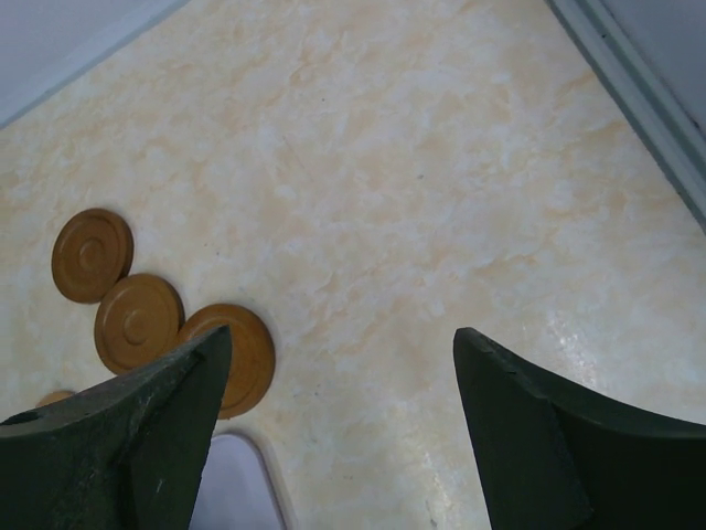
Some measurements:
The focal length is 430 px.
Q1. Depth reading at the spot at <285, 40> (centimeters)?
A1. That's 47 cm.

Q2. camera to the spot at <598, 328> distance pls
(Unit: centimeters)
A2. 33 cm.

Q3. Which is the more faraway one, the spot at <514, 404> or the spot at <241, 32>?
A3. Probably the spot at <241, 32>.

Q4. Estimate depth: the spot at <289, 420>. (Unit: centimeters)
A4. Depth: 39 cm.

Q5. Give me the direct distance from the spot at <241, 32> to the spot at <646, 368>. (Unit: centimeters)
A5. Estimated: 51 cm.

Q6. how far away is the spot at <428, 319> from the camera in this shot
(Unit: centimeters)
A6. Roughly 37 cm from the viewpoint.

